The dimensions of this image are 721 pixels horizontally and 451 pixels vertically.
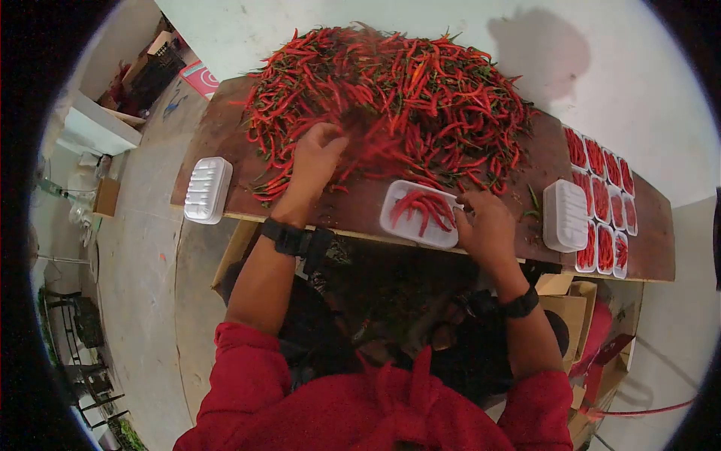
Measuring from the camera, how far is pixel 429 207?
381 millimetres

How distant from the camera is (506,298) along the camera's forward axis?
265 mm

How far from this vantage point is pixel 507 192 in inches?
15.52

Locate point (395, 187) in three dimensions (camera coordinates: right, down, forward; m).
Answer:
(0.024, -0.087, 0.384)

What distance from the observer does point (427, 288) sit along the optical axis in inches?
27.45

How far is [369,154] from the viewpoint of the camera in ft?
1.286

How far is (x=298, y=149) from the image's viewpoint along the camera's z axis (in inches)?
10.95

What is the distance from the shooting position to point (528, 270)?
0.456 metres

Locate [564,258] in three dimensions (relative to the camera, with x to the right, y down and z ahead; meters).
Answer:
(0.400, 0.044, 0.386)

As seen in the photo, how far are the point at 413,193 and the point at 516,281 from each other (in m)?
0.219

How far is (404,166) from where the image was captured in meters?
0.388

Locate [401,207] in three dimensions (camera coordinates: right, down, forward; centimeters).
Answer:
(3.4, -5.2, 38.2)

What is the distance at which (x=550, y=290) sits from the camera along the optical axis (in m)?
0.490
